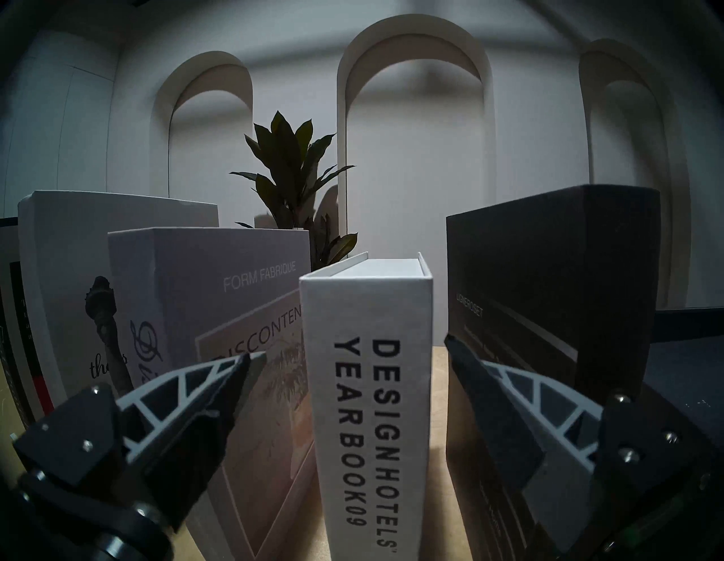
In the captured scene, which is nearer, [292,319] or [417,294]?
[417,294]

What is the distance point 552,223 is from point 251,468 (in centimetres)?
19.5

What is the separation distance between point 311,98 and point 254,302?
1579 mm

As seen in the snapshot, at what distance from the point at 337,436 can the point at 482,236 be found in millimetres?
131

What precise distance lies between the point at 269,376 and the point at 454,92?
178.2 centimetres

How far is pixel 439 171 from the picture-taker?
4.936 feet

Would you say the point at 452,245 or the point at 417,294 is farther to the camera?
the point at 452,245

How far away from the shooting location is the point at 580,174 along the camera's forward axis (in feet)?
3.967

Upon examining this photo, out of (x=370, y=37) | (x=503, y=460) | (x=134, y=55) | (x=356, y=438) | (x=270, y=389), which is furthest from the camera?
(x=134, y=55)

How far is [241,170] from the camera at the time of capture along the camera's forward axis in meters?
1.686

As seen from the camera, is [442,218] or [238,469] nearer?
[238,469]

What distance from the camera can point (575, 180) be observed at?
121.9 cm

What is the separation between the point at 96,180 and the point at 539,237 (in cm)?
247.0

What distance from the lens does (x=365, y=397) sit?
97mm

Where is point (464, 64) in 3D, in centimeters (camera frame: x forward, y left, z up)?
(138.4, -60.7, 124.3)

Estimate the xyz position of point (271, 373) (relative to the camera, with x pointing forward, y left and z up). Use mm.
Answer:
(179, 57, -61)

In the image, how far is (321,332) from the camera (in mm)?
95

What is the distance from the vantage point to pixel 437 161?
1498mm

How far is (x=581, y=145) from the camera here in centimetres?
118.4

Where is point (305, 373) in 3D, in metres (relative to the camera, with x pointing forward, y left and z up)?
(0.241, 0.047, -0.081)

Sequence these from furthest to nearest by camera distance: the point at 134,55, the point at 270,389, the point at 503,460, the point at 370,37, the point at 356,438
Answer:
the point at 134,55, the point at 370,37, the point at 270,389, the point at 356,438, the point at 503,460

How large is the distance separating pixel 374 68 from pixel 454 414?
1.844 meters

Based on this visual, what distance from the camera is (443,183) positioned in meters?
1.511
